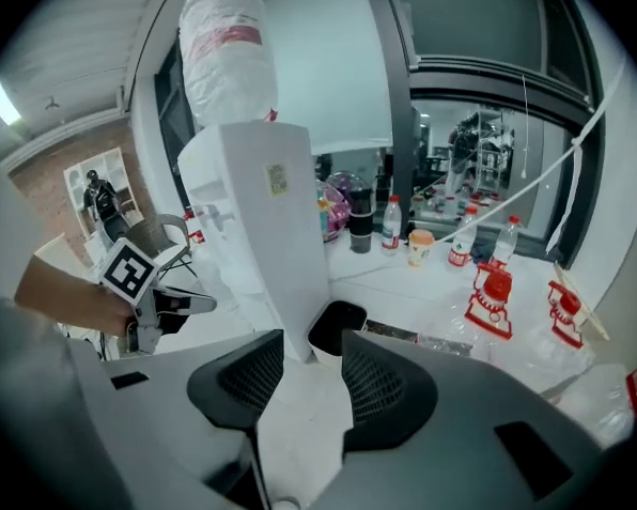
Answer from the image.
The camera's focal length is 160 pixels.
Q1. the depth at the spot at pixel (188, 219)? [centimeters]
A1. 182.9 centimetres

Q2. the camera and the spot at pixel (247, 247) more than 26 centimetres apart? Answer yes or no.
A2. Yes

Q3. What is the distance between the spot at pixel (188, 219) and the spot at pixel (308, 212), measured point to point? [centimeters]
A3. 222.2 centimetres

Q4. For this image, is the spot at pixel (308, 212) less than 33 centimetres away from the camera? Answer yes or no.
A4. No

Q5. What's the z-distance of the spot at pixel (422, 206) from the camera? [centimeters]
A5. 90.3 centimetres

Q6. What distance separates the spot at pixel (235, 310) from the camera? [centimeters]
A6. 97.8 centimetres

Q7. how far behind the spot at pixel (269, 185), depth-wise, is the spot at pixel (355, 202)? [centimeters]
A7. 21.4 centimetres

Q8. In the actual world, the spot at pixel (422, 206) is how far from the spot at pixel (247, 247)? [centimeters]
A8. 103.6 centimetres

